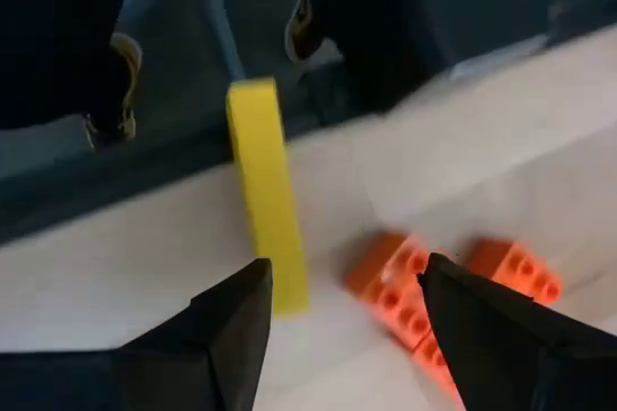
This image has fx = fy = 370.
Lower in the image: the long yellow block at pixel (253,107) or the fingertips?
The fingertips.

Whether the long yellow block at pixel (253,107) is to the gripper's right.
No.

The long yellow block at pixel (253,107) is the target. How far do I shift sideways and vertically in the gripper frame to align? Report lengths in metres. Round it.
0.03 left / 0.04 up

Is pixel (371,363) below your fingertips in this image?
Yes.

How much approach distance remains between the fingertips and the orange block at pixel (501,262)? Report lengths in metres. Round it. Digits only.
0.03

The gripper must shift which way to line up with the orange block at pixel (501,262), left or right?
right

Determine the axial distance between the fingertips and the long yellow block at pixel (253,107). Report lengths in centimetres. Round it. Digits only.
2

